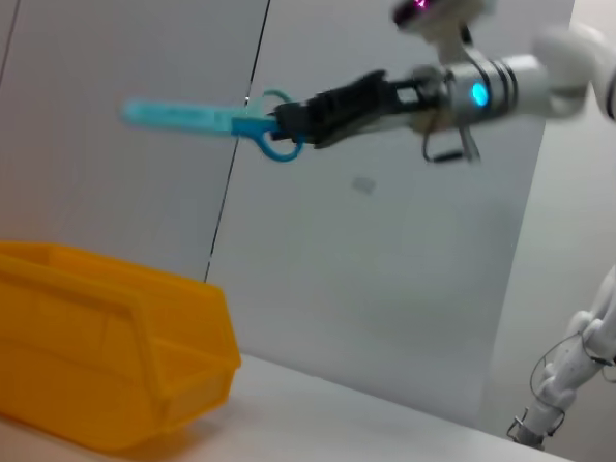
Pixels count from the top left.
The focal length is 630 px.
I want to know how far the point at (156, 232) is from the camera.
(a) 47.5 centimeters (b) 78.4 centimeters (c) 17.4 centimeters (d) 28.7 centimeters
b

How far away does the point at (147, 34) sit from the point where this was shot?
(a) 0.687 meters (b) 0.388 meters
a

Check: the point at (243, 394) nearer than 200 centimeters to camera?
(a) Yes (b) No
a

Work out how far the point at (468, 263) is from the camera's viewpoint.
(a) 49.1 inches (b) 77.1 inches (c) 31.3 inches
c

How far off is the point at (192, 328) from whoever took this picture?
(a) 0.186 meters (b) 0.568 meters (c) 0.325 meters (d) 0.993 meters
b

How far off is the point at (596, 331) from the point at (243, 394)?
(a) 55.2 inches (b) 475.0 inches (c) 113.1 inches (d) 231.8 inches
a

